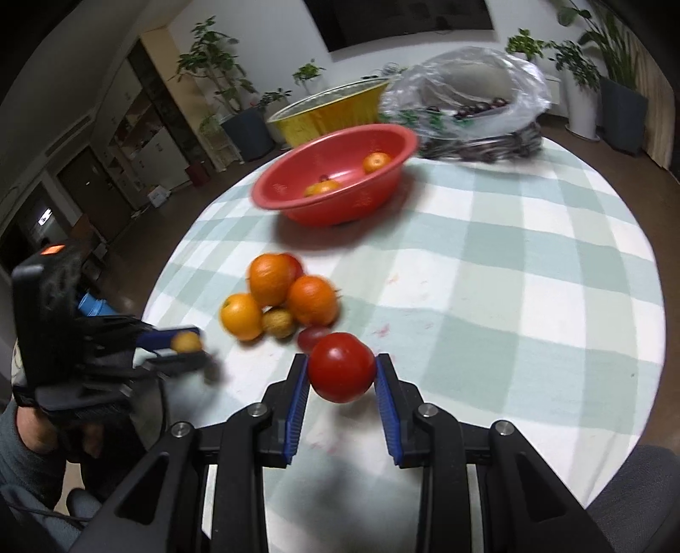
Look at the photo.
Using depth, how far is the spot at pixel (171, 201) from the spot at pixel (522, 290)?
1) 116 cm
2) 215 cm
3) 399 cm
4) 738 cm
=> 3)
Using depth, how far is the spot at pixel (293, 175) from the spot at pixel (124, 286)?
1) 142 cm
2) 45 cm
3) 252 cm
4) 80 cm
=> 3)
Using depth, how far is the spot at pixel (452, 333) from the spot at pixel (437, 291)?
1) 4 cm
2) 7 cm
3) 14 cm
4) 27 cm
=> 1)
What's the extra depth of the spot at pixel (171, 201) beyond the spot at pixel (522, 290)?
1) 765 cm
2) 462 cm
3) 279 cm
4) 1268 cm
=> 3)
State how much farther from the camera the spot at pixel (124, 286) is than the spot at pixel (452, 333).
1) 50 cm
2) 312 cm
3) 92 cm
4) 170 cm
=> 4)
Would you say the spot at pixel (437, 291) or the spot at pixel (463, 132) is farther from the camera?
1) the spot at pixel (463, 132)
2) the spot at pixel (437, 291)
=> 1)
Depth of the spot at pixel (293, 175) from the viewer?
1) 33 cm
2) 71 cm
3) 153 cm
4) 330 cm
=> 1)
